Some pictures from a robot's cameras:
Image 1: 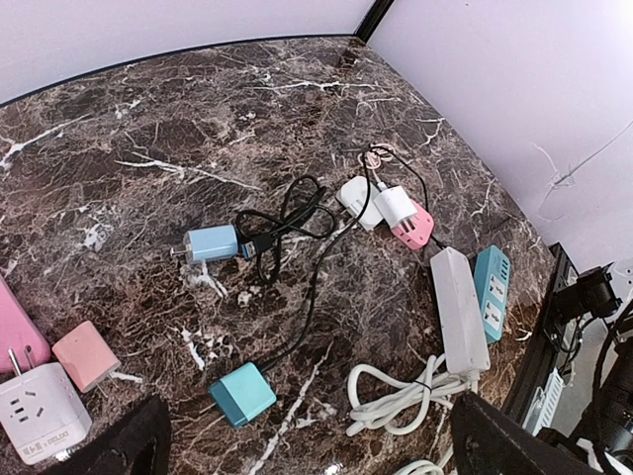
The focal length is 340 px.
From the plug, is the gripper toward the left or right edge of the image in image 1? Right.
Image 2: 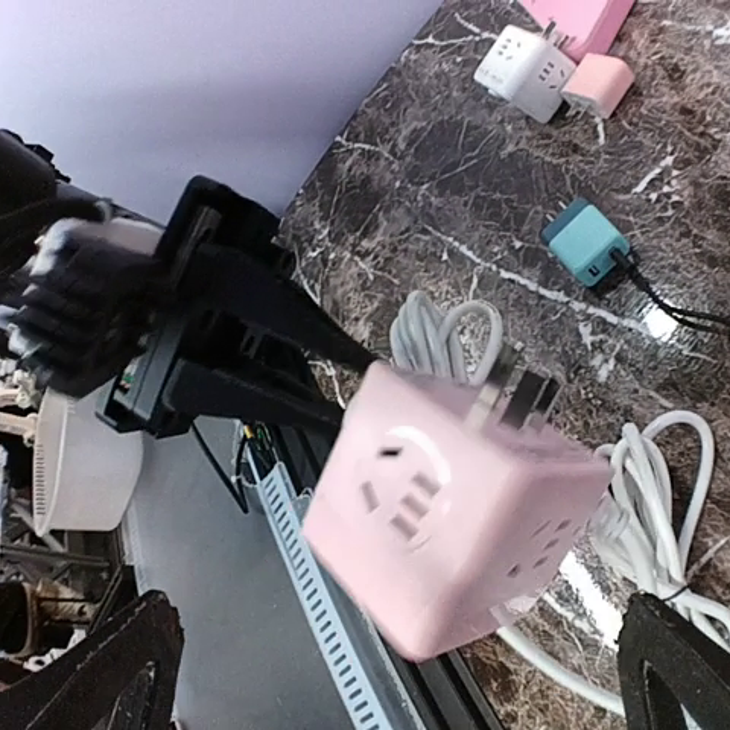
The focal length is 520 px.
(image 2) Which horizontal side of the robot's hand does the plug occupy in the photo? Right.
